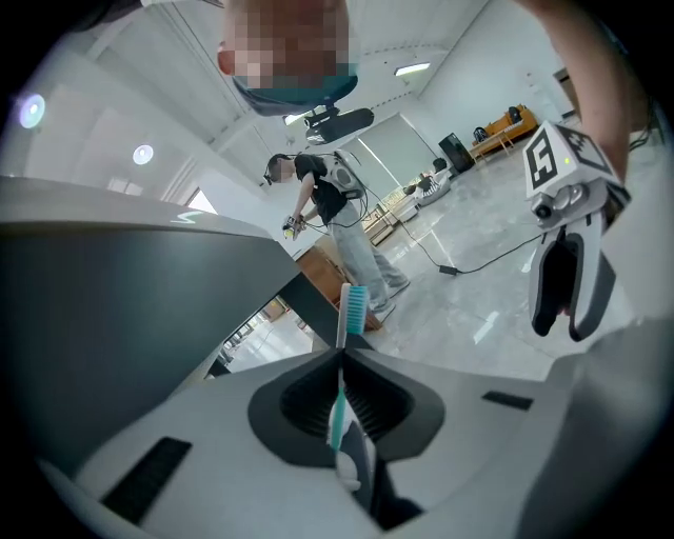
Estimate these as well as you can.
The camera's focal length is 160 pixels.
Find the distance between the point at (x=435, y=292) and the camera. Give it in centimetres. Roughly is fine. Approximately 99 cm.
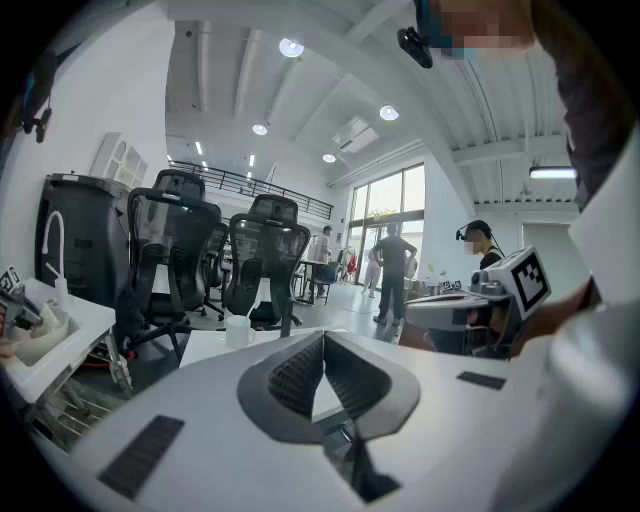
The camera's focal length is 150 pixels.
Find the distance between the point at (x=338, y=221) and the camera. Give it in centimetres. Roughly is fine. Approximately 650 cm.
